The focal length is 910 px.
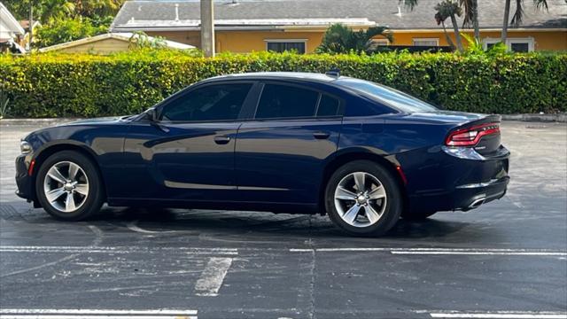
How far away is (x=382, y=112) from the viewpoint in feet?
27.7

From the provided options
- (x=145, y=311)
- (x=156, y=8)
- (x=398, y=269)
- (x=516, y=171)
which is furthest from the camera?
(x=156, y=8)

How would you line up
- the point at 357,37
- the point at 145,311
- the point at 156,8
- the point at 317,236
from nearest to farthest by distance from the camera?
the point at 145,311, the point at 317,236, the point at 357,37, the point at 156,8

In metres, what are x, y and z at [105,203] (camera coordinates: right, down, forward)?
(-1.85, 0.46, 9.48)

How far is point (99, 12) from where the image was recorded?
63.9m

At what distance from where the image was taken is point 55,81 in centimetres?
2295

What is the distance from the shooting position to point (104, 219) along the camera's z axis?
945 centimetres

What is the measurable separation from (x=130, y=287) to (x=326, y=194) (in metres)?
2.41

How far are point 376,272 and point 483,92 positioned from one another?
16339 mm

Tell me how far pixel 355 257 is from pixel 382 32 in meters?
20.2

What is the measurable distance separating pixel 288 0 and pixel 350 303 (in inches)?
1277

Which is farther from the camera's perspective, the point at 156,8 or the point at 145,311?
the point at 156,8

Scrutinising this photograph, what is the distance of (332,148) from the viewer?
8328 mm

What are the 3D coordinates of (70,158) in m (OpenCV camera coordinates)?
(-2.12, -0.01, 9.05)

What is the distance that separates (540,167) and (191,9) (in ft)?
85.2

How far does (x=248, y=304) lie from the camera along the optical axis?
6195 millimetres

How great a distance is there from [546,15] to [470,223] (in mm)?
27277

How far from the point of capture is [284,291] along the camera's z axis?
6.54 metres

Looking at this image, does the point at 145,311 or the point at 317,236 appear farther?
the point at 317,236

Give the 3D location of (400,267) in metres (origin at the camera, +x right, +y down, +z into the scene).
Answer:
(0.94, 0.86, 7.28)

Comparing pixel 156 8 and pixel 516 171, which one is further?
pixel 156 8

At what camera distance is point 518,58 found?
889 inches

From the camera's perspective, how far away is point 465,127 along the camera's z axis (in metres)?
8.18
